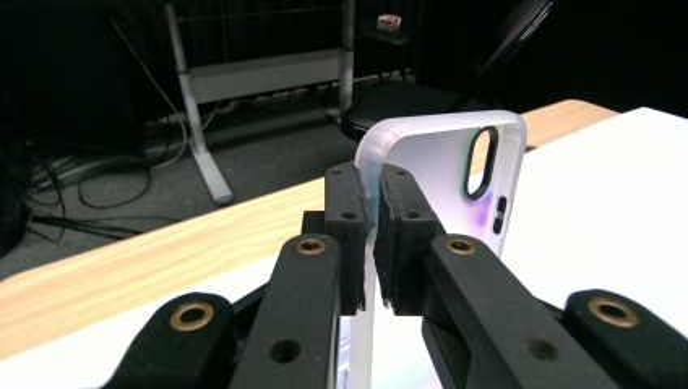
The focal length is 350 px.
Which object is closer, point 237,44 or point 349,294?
point 349,294

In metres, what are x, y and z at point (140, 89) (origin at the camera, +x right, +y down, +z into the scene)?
(-0.908, -0.469, 1.565)

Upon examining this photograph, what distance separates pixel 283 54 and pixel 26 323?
5.642 ft

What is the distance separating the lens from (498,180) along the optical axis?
173 millimetres

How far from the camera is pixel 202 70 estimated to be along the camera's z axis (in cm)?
139.7

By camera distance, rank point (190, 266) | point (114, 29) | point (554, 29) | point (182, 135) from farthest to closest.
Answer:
point (182, 135), point (114, 29), point (554, 29), point (190, 266)

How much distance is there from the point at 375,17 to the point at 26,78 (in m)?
1.629

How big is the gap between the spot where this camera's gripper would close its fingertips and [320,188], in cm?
25.6

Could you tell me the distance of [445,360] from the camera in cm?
6.8

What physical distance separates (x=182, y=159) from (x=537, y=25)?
4.705 ft

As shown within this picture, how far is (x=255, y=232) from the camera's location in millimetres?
304

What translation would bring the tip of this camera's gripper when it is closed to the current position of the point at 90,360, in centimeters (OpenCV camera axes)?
(-15.3, 9.2, 8.6)

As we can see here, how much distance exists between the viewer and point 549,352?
0.050 meters

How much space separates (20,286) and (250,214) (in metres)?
0.174

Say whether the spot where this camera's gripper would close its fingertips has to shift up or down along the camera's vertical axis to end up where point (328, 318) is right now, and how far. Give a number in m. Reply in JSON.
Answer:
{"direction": "down", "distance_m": 0.018}

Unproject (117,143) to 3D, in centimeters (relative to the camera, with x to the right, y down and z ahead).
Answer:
(-89.1, -20.2, 138.1)

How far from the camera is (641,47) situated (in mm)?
957

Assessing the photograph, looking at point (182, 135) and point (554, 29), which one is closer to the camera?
point (554, 29)

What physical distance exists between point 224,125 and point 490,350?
1.961m

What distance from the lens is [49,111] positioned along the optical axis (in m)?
1.290

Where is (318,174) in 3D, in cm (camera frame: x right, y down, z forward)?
(-10.6, -8.8, 152.5)

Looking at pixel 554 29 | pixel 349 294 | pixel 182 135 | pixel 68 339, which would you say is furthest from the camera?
pixel 182 135

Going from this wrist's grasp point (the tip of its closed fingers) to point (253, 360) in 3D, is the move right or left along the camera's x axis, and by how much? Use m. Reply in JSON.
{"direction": "left", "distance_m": 0.022}

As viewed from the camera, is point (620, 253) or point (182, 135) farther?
point (182, 135)

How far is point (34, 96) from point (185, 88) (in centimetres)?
51.4

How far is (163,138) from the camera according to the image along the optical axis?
5.632 feet

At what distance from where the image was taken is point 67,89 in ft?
4.105
